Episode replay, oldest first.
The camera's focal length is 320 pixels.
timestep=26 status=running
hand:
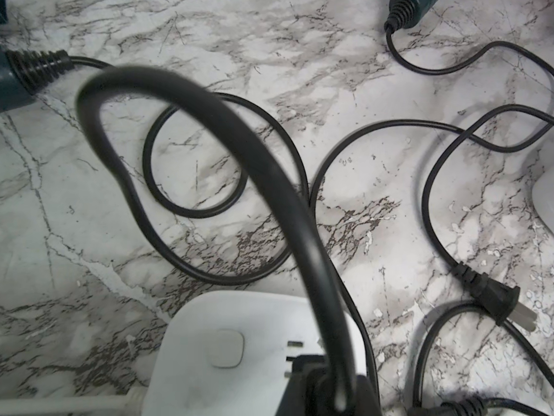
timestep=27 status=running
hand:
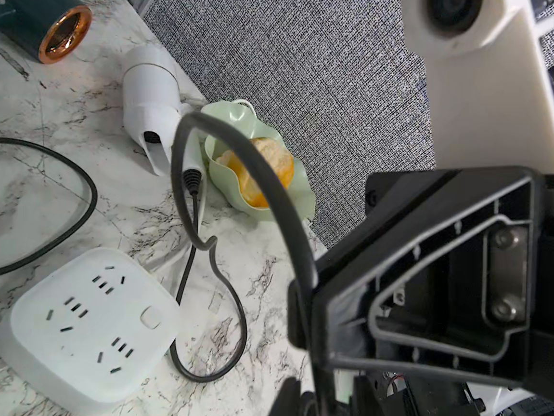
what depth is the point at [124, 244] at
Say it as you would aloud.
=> thirteen inches
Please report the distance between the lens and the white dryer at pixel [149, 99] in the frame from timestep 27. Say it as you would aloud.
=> sixteen inches
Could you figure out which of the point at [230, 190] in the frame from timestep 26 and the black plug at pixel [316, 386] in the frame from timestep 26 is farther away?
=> the point at [230, 190] in the frame from timestep 26
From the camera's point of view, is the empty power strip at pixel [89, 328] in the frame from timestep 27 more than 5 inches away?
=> yes
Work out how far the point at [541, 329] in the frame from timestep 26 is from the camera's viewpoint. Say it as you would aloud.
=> seven inches
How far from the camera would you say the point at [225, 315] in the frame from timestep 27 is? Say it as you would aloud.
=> fifteen inches
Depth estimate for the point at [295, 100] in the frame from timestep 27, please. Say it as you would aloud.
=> twenty-five inches
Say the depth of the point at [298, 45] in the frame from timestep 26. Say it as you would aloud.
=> eleven inches
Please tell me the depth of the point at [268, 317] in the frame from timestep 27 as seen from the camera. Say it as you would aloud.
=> sixteen inches
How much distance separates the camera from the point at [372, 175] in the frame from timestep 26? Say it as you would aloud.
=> nine inches
